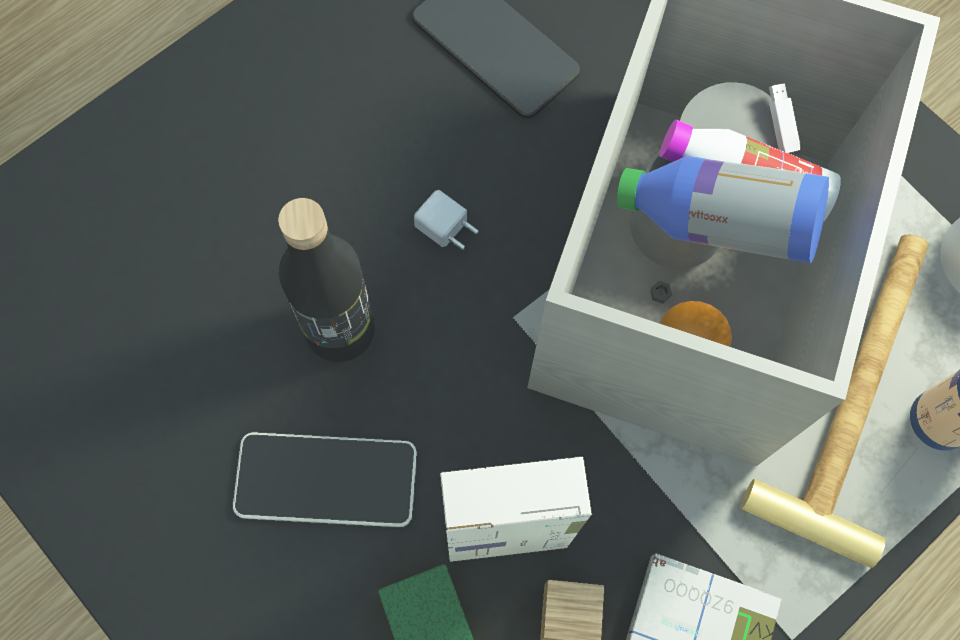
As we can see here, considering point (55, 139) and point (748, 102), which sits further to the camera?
point (55, 139)

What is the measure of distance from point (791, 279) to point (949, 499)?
22.3cm

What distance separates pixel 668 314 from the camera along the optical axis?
34.80 inches

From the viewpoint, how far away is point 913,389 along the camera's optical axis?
92.0 cm

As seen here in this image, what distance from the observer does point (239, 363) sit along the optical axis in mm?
922

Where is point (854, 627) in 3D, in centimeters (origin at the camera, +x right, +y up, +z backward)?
(58.1, -47.7, -168.5)

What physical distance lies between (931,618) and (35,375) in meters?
1.392

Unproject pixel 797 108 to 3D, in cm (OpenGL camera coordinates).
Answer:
(27.0, 18.0, -92.4)

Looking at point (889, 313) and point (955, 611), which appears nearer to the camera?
point (889, 313)

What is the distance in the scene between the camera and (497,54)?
1012mm

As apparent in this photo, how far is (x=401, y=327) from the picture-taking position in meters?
0.934

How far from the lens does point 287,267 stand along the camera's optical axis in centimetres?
77.5

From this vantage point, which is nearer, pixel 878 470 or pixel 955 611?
pixel 878 470

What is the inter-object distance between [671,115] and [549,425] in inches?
12.33

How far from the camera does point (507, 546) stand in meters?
0.818

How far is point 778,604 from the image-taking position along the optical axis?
33.01 inches

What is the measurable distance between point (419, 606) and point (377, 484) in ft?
0.346
